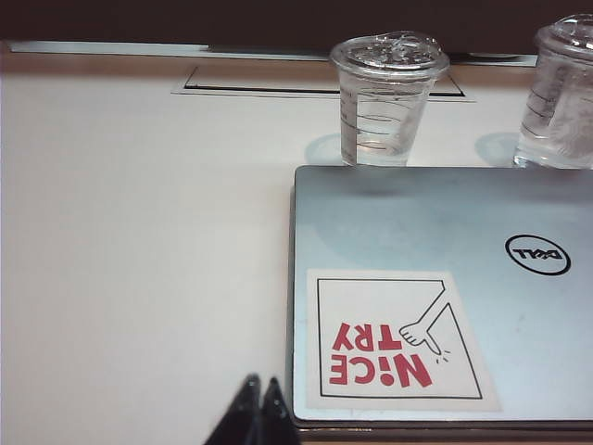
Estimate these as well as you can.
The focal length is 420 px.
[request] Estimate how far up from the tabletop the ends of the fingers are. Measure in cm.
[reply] About 11.7 cm.
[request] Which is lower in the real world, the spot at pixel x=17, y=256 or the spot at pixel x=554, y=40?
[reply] The spot at pixel x=17, y=256.
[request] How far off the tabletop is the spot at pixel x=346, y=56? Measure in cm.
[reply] About 10.6 cm.
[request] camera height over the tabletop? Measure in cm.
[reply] About 20.6 cm.
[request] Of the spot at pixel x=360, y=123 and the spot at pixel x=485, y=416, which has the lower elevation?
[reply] The spot at pixel x=485, y=416.
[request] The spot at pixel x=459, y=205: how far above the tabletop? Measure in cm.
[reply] About 1.7 cm.
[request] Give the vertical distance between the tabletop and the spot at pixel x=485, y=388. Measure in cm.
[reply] About 1.7 cm.
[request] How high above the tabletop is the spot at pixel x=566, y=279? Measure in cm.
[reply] About 1.8 cm.
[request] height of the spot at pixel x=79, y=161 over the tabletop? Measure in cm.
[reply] About 0.0 cm.
